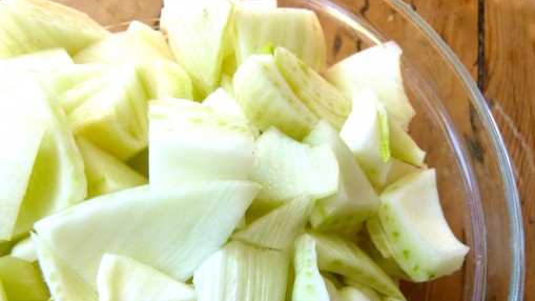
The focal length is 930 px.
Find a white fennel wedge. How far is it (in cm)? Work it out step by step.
Pixel: (149, 225)
Opposite edges: (46, 242), (248, 204)
Size in the image = sqrt((248 - 46)**2 + (242 - 204)**2) = 206 px
Physical size ~ 5.9 cm
Depth = focal length * physical size / size in the image = 930 * 5.9 / 206 = 26.6 cm
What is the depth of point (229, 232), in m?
0.268
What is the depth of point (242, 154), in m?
0.270
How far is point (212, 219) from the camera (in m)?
0.266
